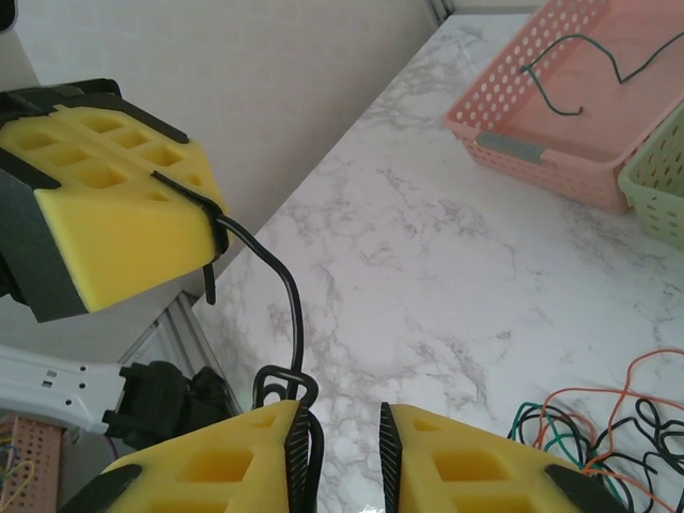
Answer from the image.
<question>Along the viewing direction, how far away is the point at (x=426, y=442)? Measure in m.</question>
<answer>roughly 0.07 meters</answer>
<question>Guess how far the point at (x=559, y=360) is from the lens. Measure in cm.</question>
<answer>roughly 36 centimeters</answer>
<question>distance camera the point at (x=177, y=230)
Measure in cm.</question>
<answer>roughly 11 centimeters</answer>
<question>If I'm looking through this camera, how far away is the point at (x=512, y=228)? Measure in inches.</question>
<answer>roughly 18 inches</answer>
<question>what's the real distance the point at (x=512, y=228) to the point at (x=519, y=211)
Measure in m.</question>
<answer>roughly 0.02 meters</answer>
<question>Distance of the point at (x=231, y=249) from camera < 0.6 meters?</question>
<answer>nope</answer>
